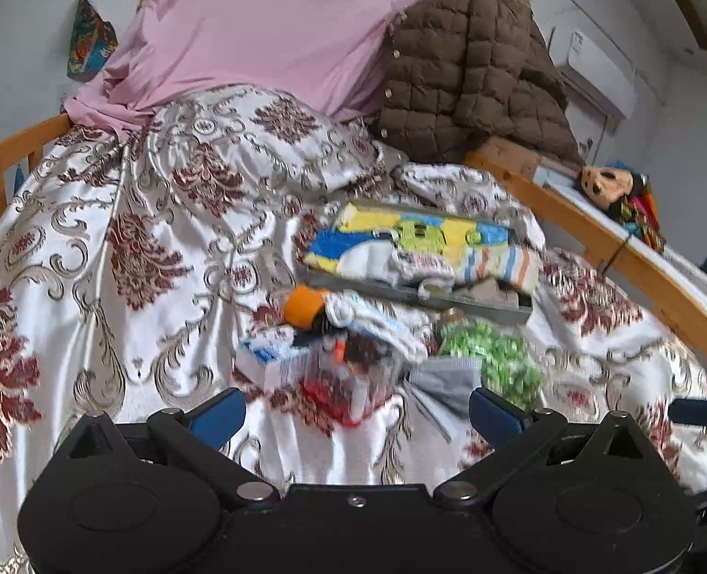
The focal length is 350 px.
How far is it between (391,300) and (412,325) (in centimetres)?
5.7

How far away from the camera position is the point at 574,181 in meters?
0.82

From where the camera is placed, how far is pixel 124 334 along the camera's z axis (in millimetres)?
310

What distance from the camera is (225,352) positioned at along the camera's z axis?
13.83 inches

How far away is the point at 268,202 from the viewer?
71.7cm

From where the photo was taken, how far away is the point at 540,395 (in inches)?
14.81

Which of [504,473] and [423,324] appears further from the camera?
[423,324]

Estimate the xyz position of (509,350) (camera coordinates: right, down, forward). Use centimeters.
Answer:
(20.1, 7.9, 41.0)

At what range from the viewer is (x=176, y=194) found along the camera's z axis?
21.25 inches

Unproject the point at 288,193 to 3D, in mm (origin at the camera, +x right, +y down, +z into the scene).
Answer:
(-143, -208, 745)

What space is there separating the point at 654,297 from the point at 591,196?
37.1cm

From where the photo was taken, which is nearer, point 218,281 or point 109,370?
point 109,370

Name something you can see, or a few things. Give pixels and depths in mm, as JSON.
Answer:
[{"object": "brown quilted jacket", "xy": [473, 71], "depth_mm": 797}, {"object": "grey tray", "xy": [399, 295], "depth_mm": 517}, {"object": "grey cloth", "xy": [446, 382], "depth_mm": 362}, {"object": "patterned bedspread", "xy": [120, 275], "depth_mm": 357}, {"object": "striped sock", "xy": [506, 263], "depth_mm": 517}, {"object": "pink sheet", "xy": [260, 43], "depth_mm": 905}]

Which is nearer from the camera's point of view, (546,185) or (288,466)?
(288,466)

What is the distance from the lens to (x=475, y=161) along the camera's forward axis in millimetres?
909

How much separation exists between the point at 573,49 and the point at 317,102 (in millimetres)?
1332

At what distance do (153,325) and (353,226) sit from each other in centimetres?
44.3

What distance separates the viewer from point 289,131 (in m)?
0.77
